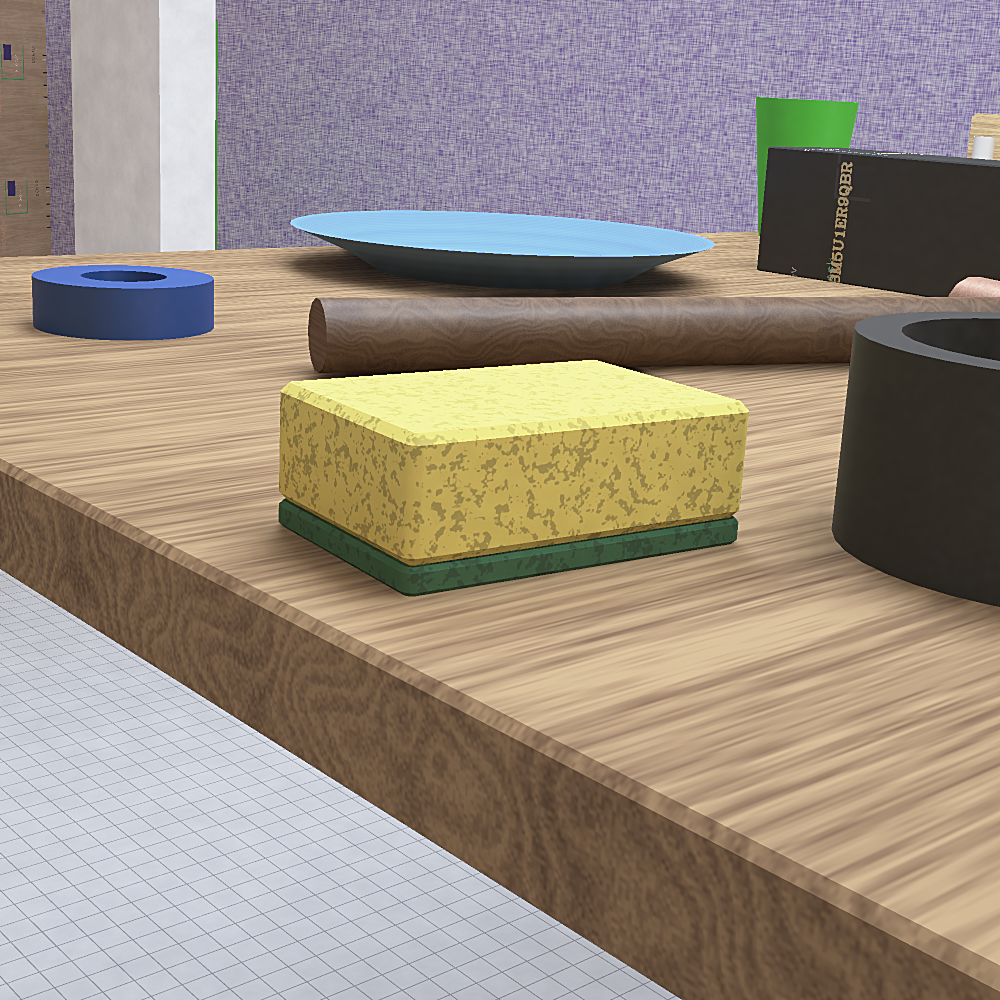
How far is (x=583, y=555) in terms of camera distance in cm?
32.3

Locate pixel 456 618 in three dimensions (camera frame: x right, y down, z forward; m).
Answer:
(-0.008, 0.022, 0.291)

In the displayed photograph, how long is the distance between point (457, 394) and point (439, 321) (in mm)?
188

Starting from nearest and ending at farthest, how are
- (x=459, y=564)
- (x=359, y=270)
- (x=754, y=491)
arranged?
1. (x=459, y=564)
2. (x=754, y=491)
3. (x=359, y=270)

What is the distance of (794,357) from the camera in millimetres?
572

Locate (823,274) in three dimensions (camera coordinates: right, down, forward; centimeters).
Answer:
(17.9, -12.5, 85.5)

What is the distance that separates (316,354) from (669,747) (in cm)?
30.3

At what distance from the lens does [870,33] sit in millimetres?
3238

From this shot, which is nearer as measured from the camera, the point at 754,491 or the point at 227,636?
the point at 227,636

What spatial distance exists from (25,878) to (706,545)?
4.920 feet

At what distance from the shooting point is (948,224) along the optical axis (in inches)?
31.24

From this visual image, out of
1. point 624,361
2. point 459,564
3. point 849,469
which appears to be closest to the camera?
point 459,564

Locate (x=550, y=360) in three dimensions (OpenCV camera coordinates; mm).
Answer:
(18, -48, 537)

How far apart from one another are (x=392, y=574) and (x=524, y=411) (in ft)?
0.15

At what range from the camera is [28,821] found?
5.905 ft

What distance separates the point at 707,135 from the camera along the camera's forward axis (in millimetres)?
3433

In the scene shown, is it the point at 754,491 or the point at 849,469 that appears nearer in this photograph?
the point at 849,469

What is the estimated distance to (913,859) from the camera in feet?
0.68

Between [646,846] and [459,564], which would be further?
[459,564]

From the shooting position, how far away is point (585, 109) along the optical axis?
354.1cm

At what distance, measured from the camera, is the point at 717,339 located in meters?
0.56

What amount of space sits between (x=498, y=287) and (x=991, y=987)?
59.9 centimetres
